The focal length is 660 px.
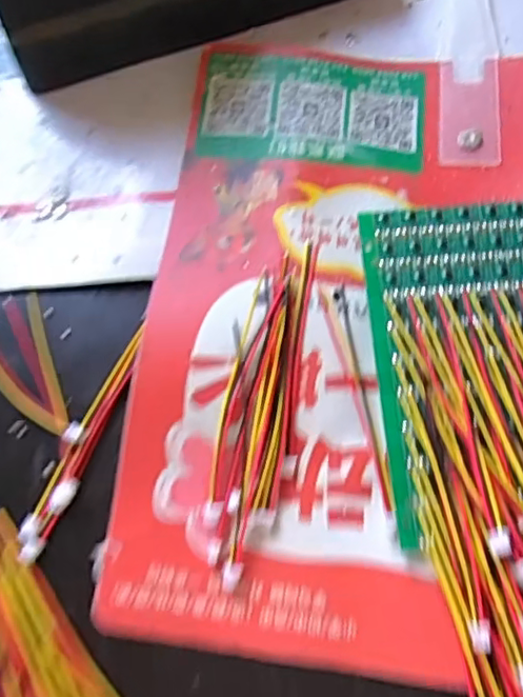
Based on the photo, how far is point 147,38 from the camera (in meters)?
0.24

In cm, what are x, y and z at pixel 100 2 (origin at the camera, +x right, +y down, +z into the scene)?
(-5.8, -12.4, 22.5)

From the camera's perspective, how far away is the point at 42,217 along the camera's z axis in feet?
0.76

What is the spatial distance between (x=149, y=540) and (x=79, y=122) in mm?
152

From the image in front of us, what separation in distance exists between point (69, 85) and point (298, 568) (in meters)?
0.19

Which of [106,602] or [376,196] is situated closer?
[106,602]

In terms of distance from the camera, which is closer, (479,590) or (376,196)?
(479,590)

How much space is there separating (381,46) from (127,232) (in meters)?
0.12

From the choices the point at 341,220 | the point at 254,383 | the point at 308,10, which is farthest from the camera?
the point at 308,10

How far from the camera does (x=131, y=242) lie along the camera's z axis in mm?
224

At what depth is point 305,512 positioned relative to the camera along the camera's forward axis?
19.5 cm

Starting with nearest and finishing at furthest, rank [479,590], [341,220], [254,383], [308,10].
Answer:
[479,590] → [254,383] → [341,220] → [308,10]

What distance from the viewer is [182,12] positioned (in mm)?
234

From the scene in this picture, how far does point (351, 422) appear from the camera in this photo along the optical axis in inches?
7.87

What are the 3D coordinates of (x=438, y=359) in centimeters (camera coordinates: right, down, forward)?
(5.2, 0.3, 19.7)

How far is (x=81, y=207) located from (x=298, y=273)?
83 millimetres

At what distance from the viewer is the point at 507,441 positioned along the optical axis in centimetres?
19.0

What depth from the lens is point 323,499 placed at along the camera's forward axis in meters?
0.20

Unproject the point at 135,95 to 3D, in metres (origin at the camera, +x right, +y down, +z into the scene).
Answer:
(-0.048, -0.096, 0.240)

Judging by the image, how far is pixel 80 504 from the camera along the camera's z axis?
0.20 m

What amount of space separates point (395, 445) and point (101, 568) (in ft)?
0.29

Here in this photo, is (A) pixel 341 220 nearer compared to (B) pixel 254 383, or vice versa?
(B) pixel 254 383
